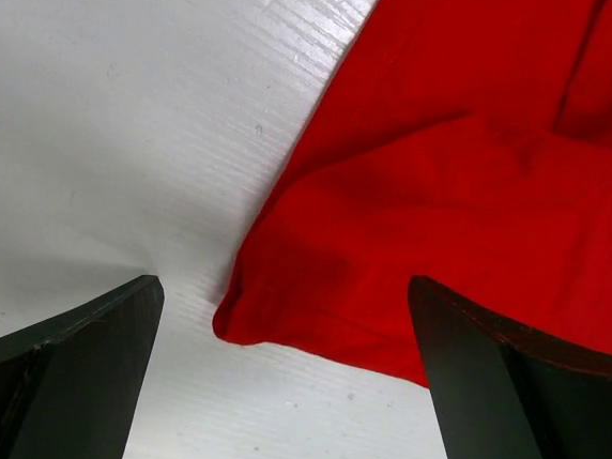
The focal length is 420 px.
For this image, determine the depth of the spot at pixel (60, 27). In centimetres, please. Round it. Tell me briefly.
I'd estimate 12 centimetres.
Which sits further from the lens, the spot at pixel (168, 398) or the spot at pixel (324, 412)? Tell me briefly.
My answer is the spot at pixel (324, 412).
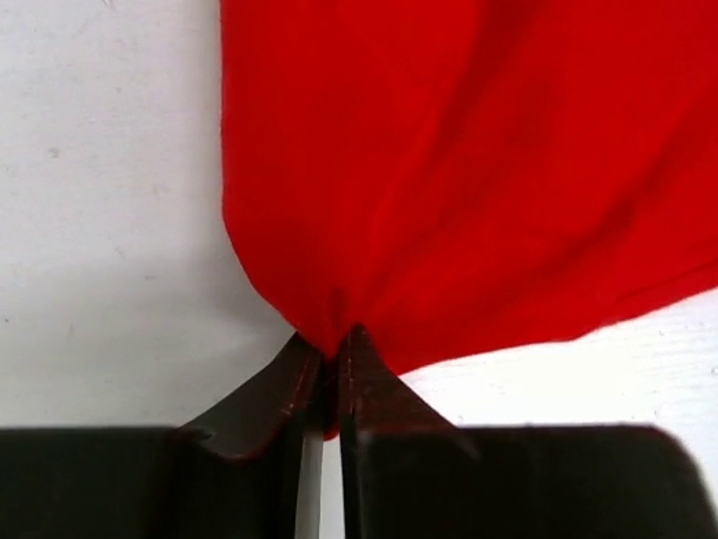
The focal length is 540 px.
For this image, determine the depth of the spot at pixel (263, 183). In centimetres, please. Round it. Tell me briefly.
I'd estimate 14 centimetres.
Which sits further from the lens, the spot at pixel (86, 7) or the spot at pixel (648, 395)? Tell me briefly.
My answer is the spot at pixel (648, 395).
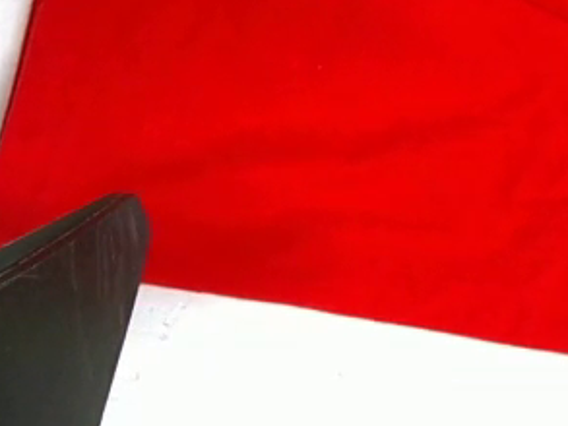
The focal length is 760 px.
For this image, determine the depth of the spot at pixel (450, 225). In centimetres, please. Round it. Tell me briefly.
I'd estimate 26 centimetres.
